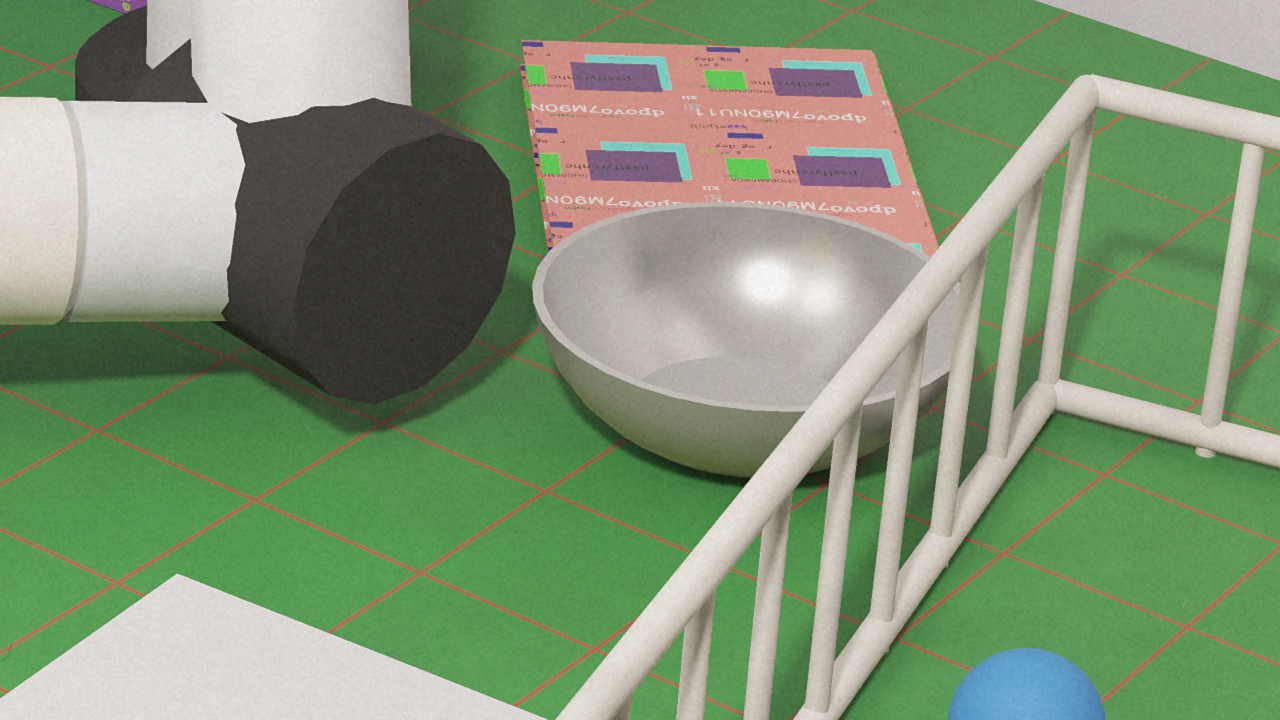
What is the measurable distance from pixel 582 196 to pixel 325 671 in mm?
311

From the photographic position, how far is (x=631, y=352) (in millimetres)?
1212

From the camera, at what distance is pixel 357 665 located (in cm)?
102.6

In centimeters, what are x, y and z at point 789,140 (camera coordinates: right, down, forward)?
(4.9, -7.2, 134.6)

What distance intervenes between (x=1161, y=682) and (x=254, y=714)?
24.9 cm

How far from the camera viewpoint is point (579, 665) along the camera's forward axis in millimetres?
1079

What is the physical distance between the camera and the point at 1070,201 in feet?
3.879

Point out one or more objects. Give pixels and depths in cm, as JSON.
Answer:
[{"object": "bowl", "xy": [728, 325], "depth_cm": 122.9}]

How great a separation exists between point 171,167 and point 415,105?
0.845 ft

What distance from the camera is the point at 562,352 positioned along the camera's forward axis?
1.149 meters

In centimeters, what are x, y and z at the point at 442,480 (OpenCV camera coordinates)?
(-5.6, 3.4, 115.7)

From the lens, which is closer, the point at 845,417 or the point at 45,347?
the point at 845,417

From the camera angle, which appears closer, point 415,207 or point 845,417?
point 845,417

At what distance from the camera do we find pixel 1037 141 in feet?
3.691

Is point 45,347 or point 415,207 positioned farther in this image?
point 45,347

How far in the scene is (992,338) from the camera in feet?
4.122

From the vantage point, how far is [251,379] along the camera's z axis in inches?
47.26

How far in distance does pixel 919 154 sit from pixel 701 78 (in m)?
0.079
